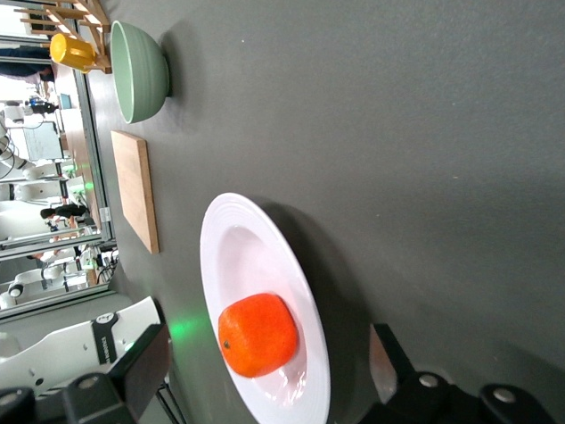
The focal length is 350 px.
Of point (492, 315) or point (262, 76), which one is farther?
point (262, 76)

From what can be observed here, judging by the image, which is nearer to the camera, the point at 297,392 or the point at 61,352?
the point at 297,392

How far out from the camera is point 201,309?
1.811ft

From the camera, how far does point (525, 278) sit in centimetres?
14.3

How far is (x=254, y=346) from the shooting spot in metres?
0.270

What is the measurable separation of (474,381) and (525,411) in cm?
9.4

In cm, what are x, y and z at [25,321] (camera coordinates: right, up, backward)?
(-93.5, -39.9, -124.9)

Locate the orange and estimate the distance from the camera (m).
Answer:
(257, 335), 0.273 m

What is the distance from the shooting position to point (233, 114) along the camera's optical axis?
34.0 cm

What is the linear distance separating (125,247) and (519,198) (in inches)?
49.27

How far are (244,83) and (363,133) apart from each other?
15.2 centimetres

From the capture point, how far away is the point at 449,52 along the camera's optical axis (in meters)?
0.154

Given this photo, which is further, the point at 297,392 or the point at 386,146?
the point at 297,392

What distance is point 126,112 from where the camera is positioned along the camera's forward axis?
509 millimetres

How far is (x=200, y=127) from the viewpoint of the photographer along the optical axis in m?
0.417

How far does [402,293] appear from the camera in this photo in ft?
0.658

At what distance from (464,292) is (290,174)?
15.4 centimetres

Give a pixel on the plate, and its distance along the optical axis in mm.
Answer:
(251,253), 329 mm

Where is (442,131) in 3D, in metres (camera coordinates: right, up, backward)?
(0.076, 0.038, -0.163)
